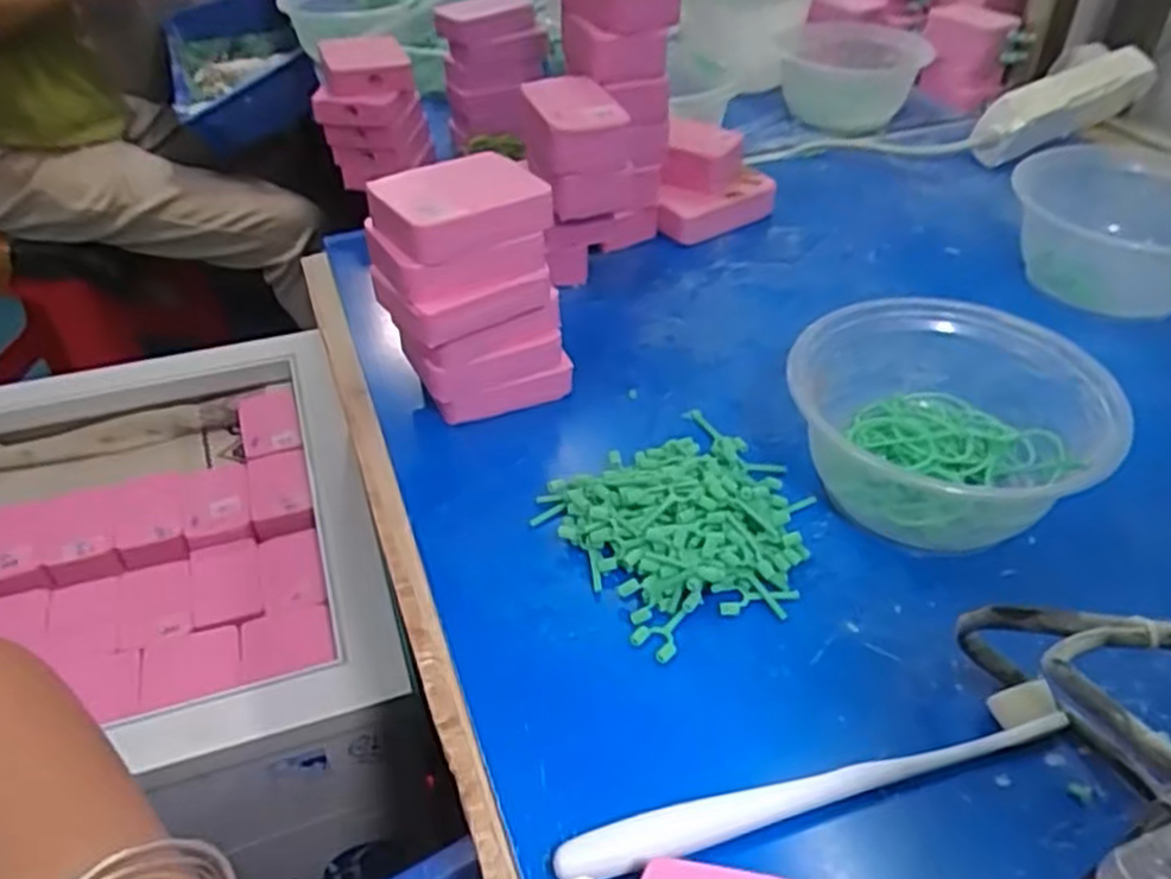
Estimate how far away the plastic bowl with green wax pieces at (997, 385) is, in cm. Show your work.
Opposite edges: (799, 411), (1133, 411)
Physical span ≈ 15.1 cm
Span in the image = 1133 - 799 = 334 px
Focal length ≈ 860 px
Distance from the camera = focal length × physical span / span in the image = 860 × 15.1 / 334 = 38.9 cm
